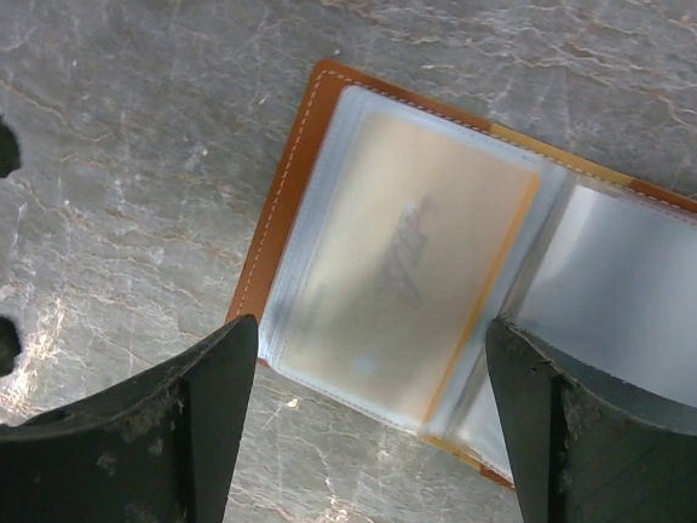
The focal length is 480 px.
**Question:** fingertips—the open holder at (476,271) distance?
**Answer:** I estimate 37mm.

